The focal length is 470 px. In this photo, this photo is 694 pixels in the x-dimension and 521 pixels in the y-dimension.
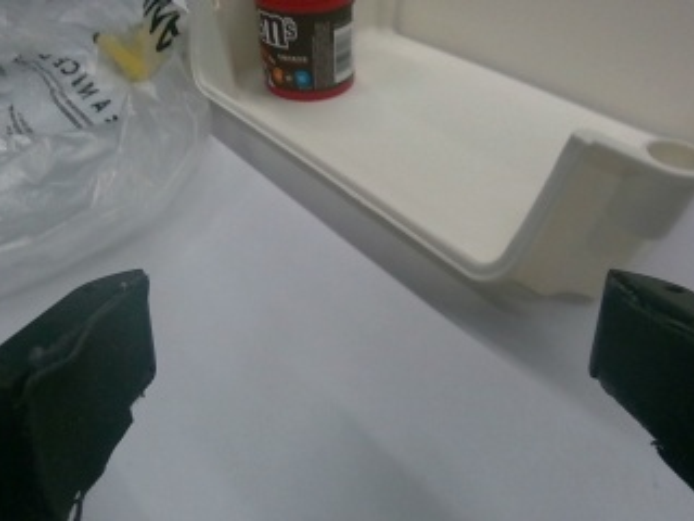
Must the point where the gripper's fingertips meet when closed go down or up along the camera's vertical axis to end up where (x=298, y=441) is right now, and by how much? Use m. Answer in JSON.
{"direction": "down", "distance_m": 0.057}

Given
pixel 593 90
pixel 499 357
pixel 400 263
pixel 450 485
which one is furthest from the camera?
pixel 593 90

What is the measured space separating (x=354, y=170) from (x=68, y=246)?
0.486 ft

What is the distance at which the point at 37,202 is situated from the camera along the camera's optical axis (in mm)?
205

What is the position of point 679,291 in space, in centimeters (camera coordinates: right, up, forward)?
(5.9, -0.6, 8.5)

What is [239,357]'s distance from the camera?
0.606 feet

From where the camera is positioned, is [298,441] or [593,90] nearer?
[298,441]

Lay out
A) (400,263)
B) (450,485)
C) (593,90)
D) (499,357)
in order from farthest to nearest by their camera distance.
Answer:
(593,90), (400,263), (499,357), (450,485)

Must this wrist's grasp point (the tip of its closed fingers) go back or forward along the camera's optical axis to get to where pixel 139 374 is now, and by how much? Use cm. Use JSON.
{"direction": "back", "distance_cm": 3.9}

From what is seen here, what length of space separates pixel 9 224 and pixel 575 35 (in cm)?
33.3

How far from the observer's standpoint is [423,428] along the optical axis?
0.556 ft

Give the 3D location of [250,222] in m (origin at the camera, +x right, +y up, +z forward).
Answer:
(-0.048, 0.019, 0.235)

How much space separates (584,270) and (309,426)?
0.381ft

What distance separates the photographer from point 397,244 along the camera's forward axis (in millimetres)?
228

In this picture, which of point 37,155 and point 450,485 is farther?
point 37,155

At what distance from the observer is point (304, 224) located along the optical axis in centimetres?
23.5

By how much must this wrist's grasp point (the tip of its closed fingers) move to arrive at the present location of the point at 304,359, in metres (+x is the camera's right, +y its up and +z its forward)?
(-0.022, -0.033, 0.073)

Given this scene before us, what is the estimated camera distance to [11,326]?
0.190 m

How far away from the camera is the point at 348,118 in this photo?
0.303 meters

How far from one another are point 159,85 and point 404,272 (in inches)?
5.78

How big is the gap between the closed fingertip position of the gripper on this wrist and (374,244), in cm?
11.6

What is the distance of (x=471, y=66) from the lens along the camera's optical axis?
13.99 inches

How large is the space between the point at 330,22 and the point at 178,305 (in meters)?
0.193

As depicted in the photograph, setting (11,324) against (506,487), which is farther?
(11,324)

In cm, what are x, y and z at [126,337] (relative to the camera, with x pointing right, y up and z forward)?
(-3.2, -1.1, 6.8)

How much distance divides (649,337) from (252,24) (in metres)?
0.322

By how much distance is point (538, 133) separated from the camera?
0.293 meters
